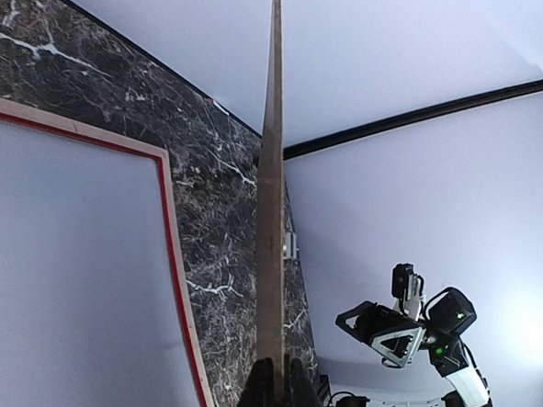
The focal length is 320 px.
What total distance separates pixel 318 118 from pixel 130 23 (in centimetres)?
57.0

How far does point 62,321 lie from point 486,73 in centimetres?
101.8

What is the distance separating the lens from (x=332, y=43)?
1.812 feet

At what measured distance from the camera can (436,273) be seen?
81.1 centimetres

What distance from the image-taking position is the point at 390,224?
883 millimetres

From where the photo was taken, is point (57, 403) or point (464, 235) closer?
point (57, 403)

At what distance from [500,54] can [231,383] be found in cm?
94.3

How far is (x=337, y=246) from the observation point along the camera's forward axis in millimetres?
928

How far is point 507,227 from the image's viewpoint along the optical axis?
0.747 meters

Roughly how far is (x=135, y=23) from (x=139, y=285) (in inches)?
15.15

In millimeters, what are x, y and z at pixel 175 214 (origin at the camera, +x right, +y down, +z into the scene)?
(-139, 16, 445)

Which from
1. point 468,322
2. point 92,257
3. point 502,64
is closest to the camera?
point 92,257

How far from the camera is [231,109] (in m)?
0.723

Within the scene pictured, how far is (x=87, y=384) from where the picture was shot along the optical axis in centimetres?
23.8

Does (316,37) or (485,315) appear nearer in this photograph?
(316,37)

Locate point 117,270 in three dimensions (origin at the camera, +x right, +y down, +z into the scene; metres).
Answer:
(-0.174, 0.075, 0.321)

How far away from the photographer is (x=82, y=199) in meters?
0.298

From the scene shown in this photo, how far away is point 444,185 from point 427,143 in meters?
0.137

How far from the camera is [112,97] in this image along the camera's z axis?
1.208ft

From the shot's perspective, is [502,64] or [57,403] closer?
[57,403]

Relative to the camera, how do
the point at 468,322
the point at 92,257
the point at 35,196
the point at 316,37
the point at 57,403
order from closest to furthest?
the point at 57,403 < the point at 35,196 < the point at 92,257 < the point at 468,322 < the point at 316,37

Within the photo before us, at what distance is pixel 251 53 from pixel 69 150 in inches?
15.01

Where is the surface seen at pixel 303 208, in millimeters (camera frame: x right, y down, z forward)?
(101, 14, 988)
